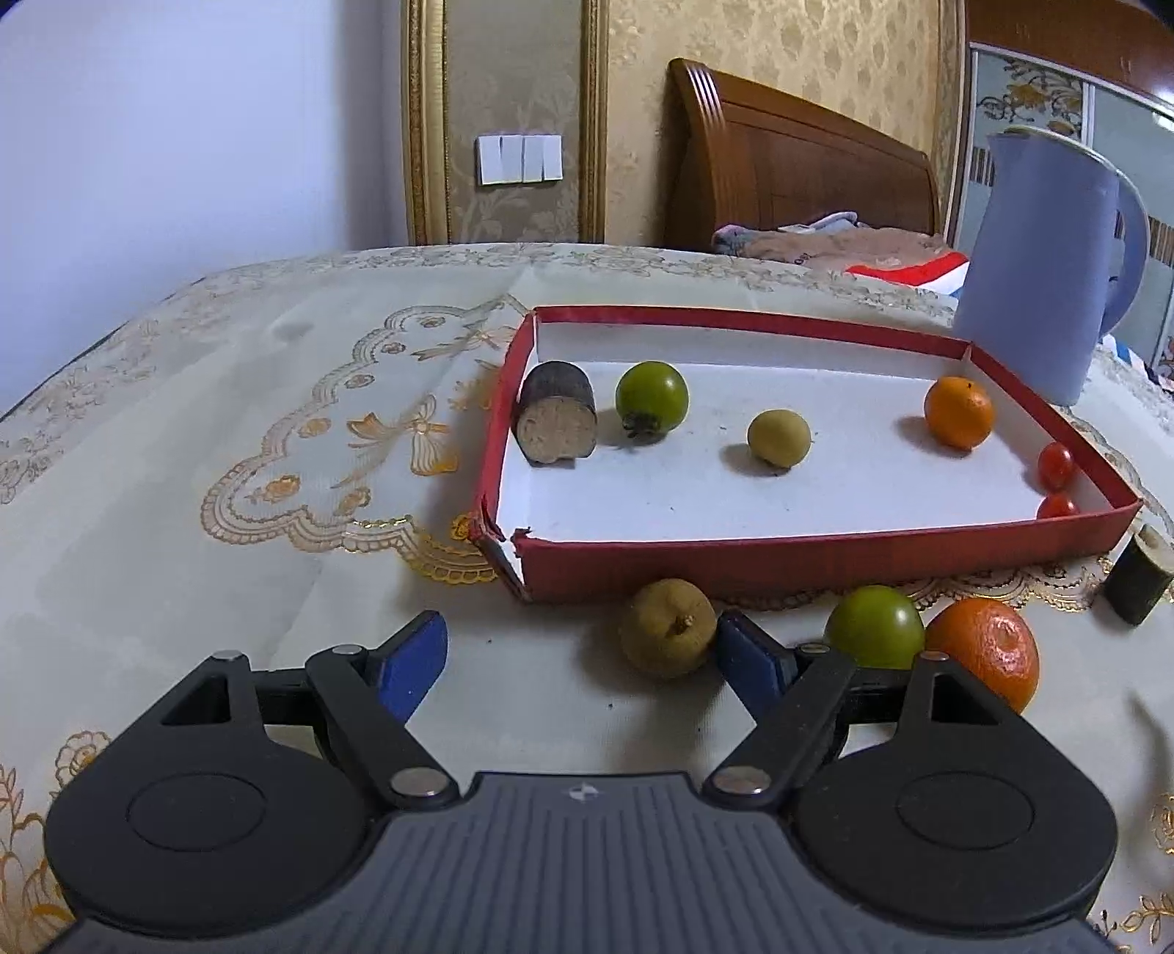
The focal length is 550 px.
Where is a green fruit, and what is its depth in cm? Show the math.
Position in the image: (652, 401)
Edge pixels: (652, 361), (652, 439)
Size in the image = 439 - 361 = 78 px
Physical size ≈ 3.6 cm
Distance = focal length * physical size / size in the image = 550 * 3.6 / 78 = 25.4 cm
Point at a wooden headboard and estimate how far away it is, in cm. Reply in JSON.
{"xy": [793, 153], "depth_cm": 121.5}
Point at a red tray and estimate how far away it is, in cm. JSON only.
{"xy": [807, 563], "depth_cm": 16.2}
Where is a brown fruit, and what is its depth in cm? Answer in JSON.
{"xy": [669, 628], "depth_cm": 14.3}
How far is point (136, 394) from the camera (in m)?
0.30
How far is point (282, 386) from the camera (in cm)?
30.0
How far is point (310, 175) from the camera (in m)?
0.72
